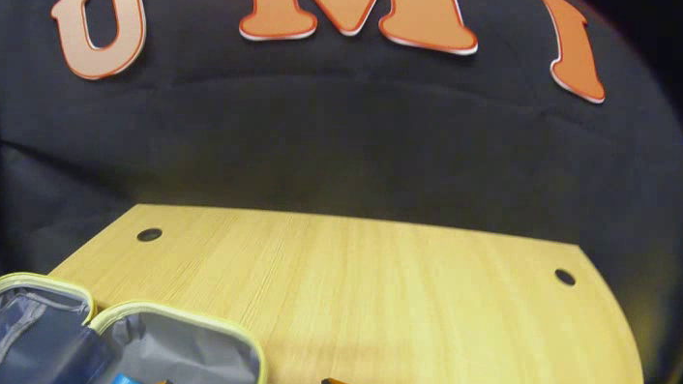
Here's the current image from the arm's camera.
i need the depth for the worktop located at 394,284
A. 458 mm
B. 233 mm
C. 1764 mm
D. 899 mm
A. 458 mm

what depth is the spot at 420,250 at
A. 553 mm
B. 353 mm
A. 553 mm

Depth-wise, which is further back, the spot at 311,309 or the spot at 125,231?
A. the spot at 125,231
B. the spot at 311,309
A. the spot at 125,231

Does the spot at 478,188 fall at a range of less than 300 mm from the camera?
A. No
B. Yes
A. No

Which one is more distant from the lens: the spot at 489,296 or the spot at 228,326?
A. the spot at 228,326
B. the spot at 489,296
B. the spot at 489,296

Depth to the spot at 154,350, please.
A. 136 mm
B. 275 mm
C. 194 mm
D. 96 mm
B. 275 mm

How long would a straight line from the spot at 478,188 to the spot at 125,231 be?
A. 705 mm
B. 1071 mm
A. 705 mm

